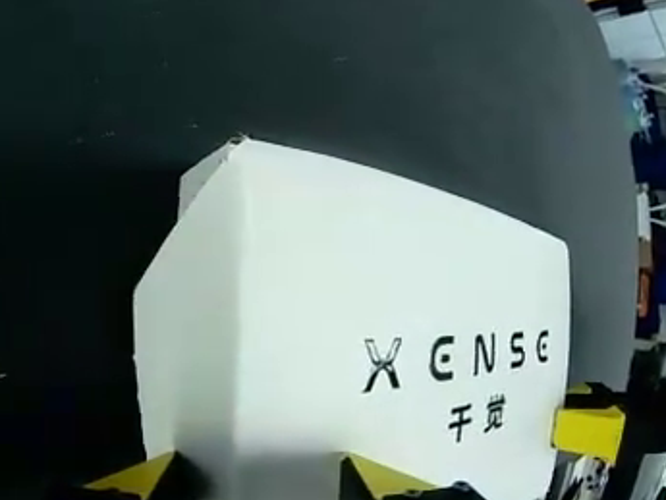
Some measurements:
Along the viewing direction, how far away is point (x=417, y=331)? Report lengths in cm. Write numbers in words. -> Twelve centimetres.
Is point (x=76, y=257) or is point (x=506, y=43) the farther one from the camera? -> Point (x=506, y=43).
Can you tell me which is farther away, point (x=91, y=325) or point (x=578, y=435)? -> Point (x=578, y=435).
